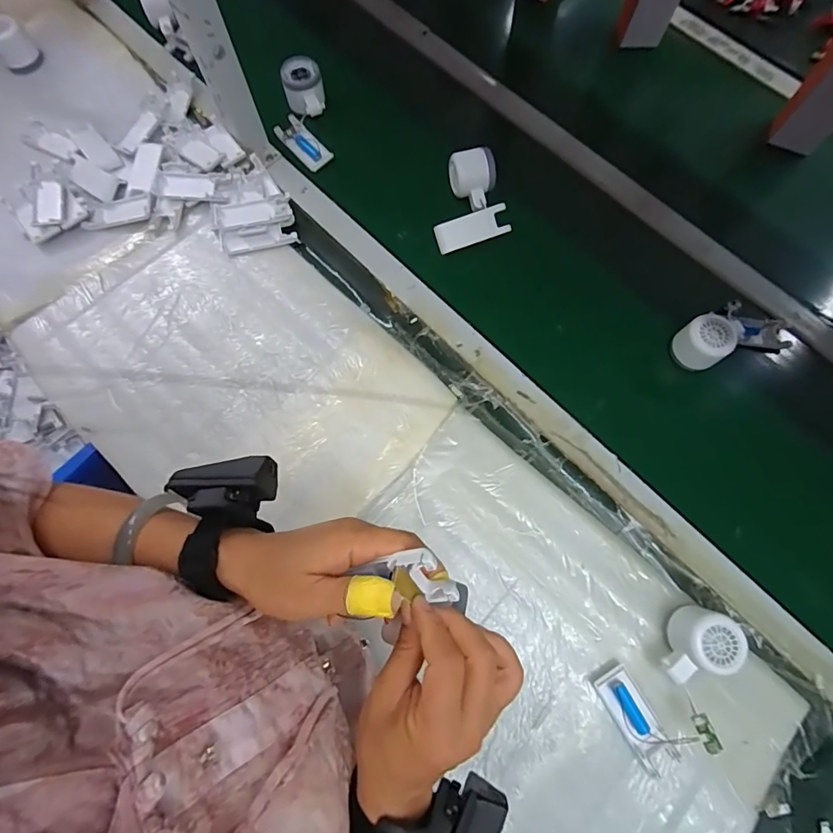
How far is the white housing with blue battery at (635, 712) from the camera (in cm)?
47.1
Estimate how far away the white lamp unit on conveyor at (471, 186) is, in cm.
64.1
